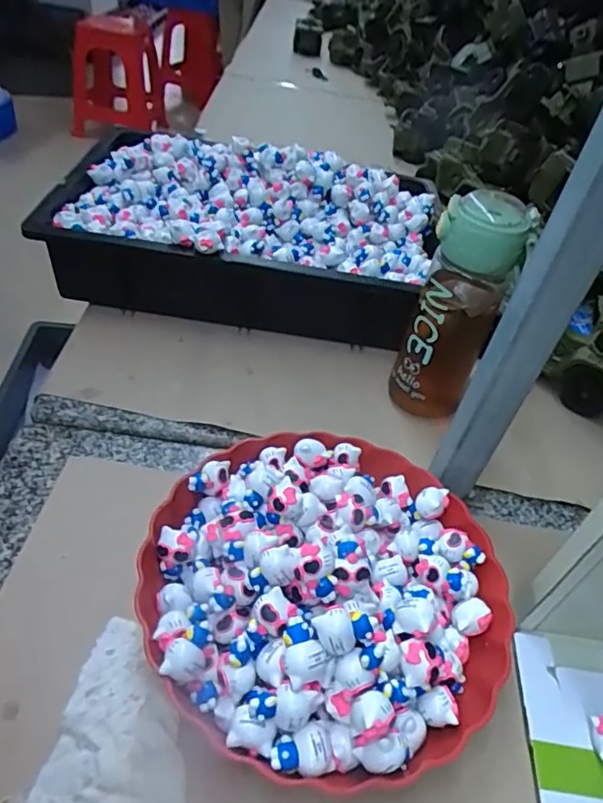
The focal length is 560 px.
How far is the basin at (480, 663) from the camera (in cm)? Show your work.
Edges: (134, 612), (512, 612)
Real size ~ 25.5 cm
Size in pixels = 512 - 134 = 378 px
Distance = focal length * real size / size in pixels = 560 * 25.5 / 378 = 37.8 cm
